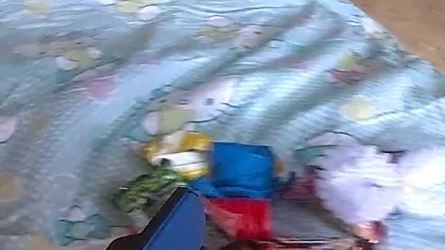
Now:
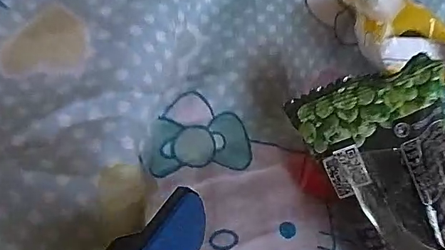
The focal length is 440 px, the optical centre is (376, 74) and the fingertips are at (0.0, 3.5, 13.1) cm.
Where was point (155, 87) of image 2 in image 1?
[51, 200]
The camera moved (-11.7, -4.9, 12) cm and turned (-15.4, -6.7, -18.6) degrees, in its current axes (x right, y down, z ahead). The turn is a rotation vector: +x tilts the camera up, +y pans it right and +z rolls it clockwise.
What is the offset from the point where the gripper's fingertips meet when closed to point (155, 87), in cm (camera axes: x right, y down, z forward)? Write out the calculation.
Match in image 1: (51, 200)
Lens distortion: too large to triangulate
Estimated depth ≈ 11.5 cm
Right of the camera ≈ -6.4 cm
Down from the camera ≈ 0.4 cm
Offset = (right, down, depth) - fingertips = (-6.4, 0.4, 11.5) - (0.0, 3.5, 13.1) = (-6.4, -3.1, -1.6) cm
Between the fingers? no
